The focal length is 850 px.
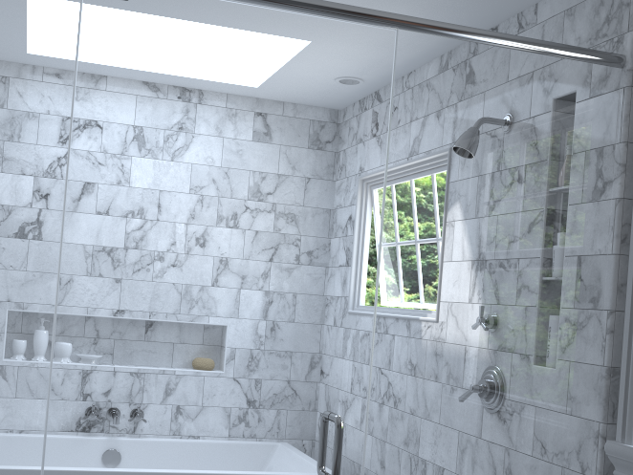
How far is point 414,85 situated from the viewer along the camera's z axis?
7087 mm

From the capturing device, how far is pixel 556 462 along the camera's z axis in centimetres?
501

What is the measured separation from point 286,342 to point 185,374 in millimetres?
837

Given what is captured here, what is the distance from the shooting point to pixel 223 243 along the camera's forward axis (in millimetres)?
6670

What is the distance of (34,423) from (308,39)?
3575mm

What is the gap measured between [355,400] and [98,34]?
3689 mm

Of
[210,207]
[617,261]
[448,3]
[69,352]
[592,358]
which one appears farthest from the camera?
[210,207]

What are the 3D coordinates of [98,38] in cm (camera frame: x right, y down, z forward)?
(-181, -165, 704)

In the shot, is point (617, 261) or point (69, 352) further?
point (69, 352)

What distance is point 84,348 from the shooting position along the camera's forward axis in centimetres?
605

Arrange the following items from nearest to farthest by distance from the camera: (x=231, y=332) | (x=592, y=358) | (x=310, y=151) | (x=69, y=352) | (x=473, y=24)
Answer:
(x=473, y=24) < (x=592, y=358) < (x=69, y=352) < (x=231, y=332) < (x=310, y=151)

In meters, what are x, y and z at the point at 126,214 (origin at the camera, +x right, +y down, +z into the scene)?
(-1.48, -0.18, 6.56)

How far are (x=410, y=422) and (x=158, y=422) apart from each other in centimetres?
176

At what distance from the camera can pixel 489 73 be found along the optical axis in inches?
266

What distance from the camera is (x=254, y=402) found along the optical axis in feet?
20.2

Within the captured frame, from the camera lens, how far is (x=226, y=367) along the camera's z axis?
20.3 ft

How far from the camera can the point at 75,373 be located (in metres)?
5.86

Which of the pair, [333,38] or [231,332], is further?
[333,38]

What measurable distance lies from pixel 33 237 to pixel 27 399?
50.2 inches

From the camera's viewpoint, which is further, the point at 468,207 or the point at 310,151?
the point at 310,151

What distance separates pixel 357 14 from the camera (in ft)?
7.48

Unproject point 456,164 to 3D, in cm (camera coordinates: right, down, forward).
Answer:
(104, -54, 646)

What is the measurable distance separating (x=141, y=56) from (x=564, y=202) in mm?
3567
